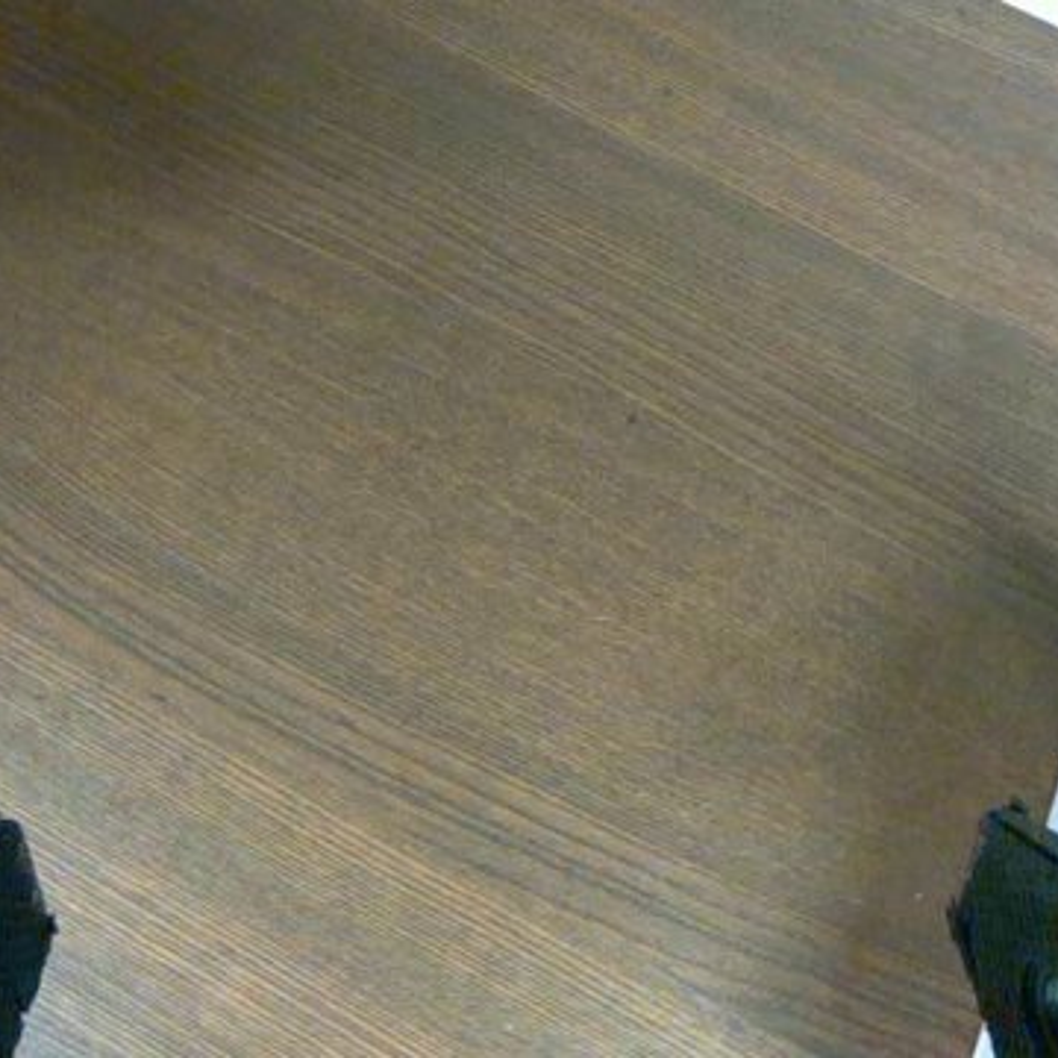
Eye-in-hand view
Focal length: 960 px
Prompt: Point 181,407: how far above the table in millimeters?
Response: 0 mm.

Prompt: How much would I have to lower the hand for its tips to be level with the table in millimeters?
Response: 230 mm.

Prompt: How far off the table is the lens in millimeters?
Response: 331 mm.

